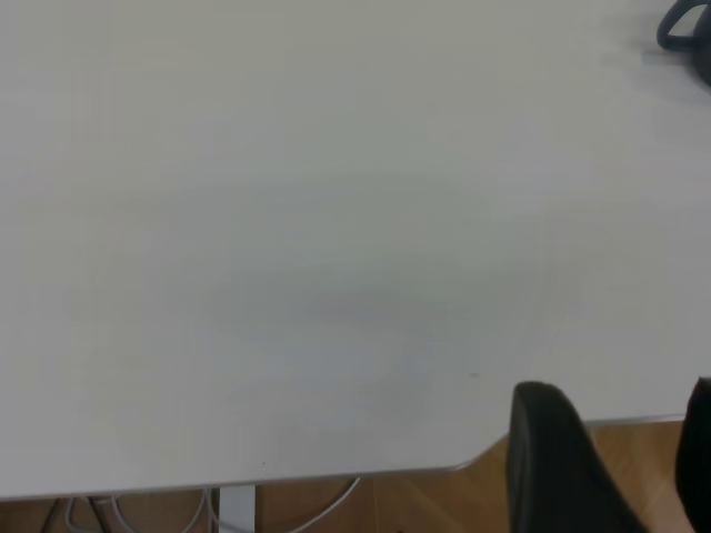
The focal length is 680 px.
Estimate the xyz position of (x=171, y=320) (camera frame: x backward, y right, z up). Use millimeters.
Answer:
(-471, -132, -32)

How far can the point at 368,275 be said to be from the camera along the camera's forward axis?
1.602ft

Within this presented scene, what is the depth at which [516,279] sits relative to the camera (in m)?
0.488

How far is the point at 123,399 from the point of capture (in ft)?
1.464

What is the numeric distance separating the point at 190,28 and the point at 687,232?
17.28 inches

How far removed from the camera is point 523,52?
58.9 centimetres

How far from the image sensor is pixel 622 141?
548 mm

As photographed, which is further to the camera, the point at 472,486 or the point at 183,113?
the point at 472,486

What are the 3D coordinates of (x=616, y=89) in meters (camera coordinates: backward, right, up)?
(-0.572, 0.211, 0.155)

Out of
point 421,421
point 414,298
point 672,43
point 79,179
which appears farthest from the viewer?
point 672,43

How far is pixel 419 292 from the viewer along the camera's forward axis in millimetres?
483

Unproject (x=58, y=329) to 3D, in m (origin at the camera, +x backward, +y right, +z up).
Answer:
(-0.468, -0.208, -0.037)

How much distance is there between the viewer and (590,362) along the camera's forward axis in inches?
18.10

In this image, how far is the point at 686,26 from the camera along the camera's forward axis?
1.970 ft

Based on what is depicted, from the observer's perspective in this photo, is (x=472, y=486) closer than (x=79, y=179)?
No

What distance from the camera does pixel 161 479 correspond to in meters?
0.423

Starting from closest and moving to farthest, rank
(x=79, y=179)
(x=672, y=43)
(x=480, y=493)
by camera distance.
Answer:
(x=79, y=179) → (x=672, y=43) → (x=480, y=493)

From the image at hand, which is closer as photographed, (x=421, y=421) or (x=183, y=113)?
(x=421, y=421)

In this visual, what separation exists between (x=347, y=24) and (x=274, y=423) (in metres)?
0.357

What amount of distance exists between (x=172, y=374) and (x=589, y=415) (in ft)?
0.898

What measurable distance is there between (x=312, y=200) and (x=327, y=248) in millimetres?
44

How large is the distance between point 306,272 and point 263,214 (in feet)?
0.194

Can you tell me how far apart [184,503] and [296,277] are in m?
0.891
